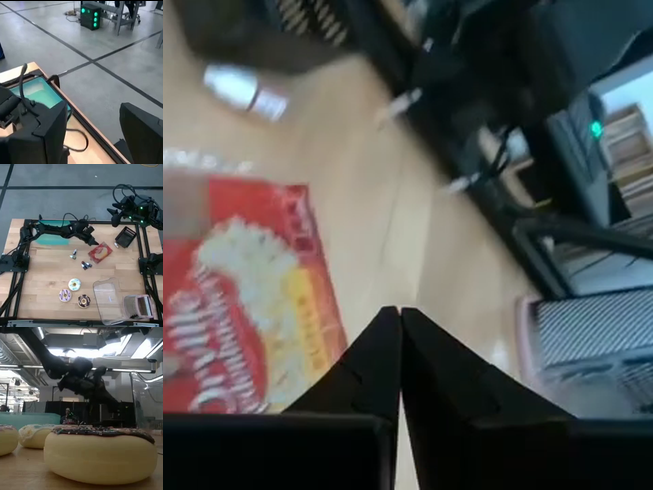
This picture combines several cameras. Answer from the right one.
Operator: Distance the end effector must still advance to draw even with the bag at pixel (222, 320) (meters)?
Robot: Estimated 0.075 m.
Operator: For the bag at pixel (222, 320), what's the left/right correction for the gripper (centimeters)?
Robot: About 6.9 cm to the left.
